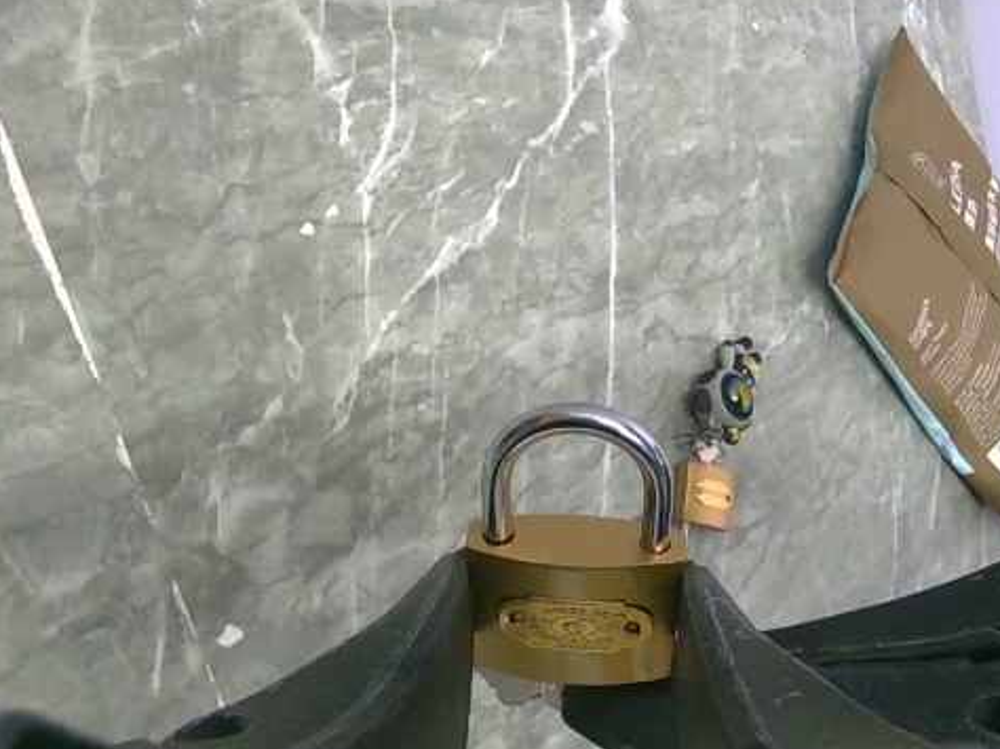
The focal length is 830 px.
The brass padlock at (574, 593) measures 3.7 centimeters across.
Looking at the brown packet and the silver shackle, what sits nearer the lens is the silver shackle.
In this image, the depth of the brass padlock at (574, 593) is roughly 13.8 centimeters.
